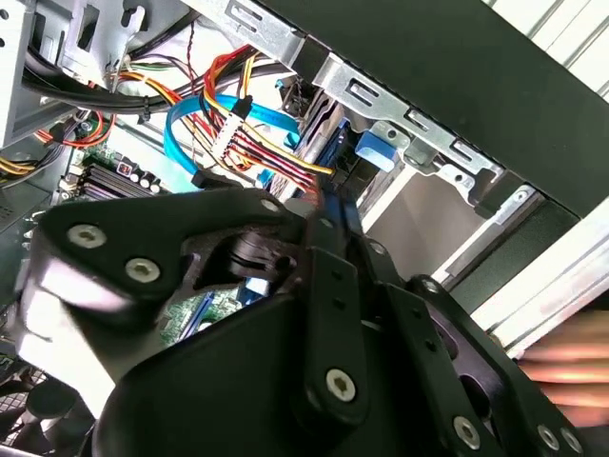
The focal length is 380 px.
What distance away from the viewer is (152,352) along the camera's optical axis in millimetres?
70

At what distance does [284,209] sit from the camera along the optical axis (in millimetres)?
117

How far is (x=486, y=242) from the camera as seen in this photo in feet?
0.536

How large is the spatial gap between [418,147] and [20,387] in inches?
15.48

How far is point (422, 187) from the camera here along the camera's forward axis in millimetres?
271

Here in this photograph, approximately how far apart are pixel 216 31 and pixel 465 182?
8.30 inches

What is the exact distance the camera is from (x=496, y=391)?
0.305 ft

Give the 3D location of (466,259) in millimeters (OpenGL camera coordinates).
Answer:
(74, -15, -169)

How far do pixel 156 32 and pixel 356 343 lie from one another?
281 millimetres

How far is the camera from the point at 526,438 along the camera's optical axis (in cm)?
7.9

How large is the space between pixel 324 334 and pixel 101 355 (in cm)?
4.0

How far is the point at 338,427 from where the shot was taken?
0.197 ft

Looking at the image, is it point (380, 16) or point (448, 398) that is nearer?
point (448, 398)

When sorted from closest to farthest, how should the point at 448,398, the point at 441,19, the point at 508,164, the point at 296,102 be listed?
the point at 448,398, the point at 441,19, the point at 508,164, the point at 296,102

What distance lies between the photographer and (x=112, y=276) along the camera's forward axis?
66 mm

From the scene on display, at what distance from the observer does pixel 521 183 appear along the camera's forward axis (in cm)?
14.8

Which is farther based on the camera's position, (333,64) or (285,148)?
(285,148)

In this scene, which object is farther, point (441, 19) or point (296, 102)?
point (296, 102)

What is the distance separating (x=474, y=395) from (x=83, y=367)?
93mm

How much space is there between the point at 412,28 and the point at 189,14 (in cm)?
20.2

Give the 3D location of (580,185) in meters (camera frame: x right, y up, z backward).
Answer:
(0.107, 0.016, -0.143)

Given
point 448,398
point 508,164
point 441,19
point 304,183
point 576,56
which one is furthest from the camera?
point 576,56

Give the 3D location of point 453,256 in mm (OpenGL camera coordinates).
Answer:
(69, -14, -172)
